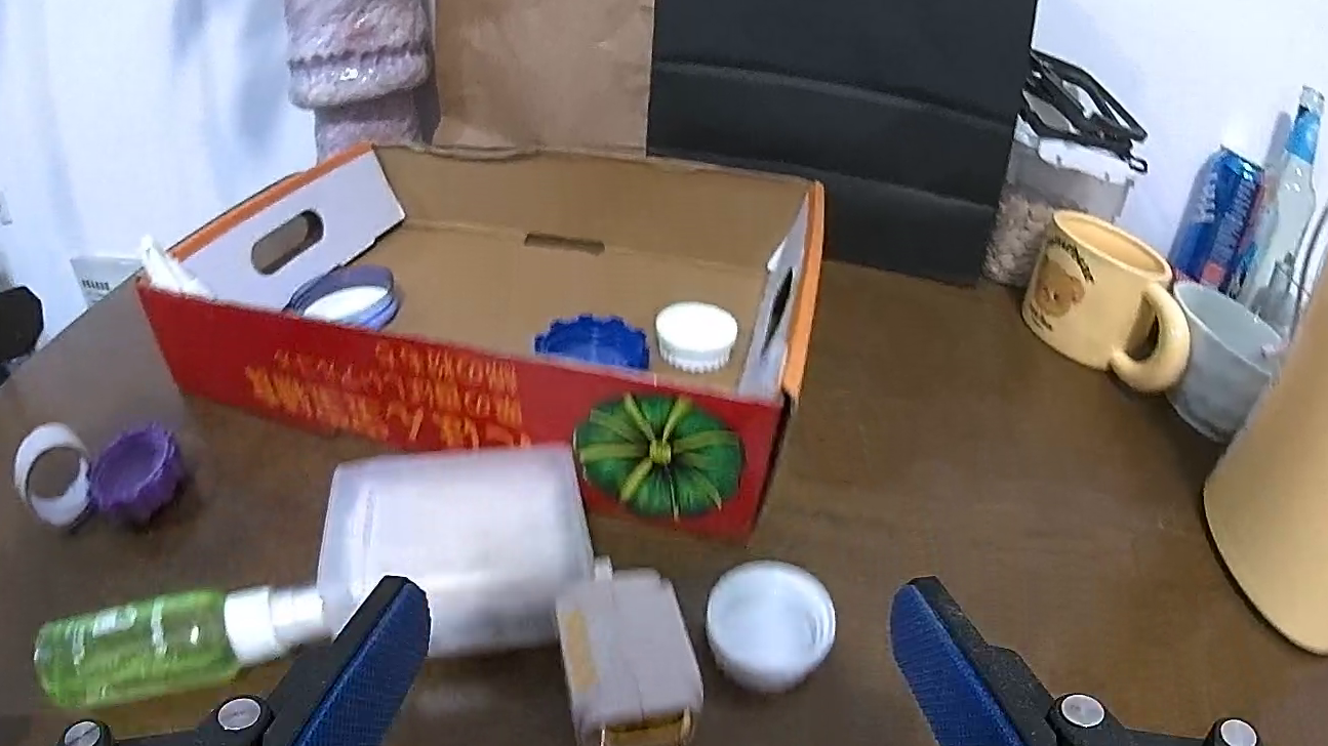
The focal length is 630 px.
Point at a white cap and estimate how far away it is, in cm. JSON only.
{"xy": [697, 335], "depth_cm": 30.6}
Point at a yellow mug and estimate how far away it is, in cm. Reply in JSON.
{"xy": [1097, 304], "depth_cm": 32.2}
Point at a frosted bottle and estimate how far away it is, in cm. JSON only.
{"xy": [456, 545], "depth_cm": 17.5}
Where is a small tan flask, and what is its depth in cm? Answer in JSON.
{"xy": [631, 673], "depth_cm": 14.5}
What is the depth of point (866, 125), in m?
0.372
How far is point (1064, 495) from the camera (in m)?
0.253
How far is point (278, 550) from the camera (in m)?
0.208
